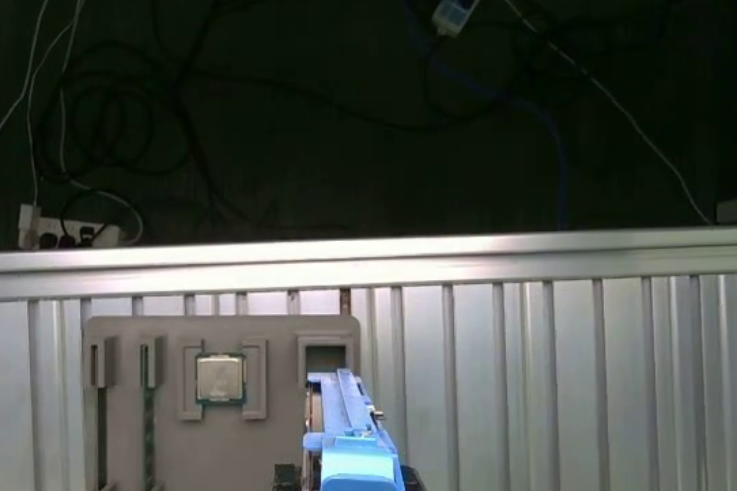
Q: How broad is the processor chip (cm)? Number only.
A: 3.4
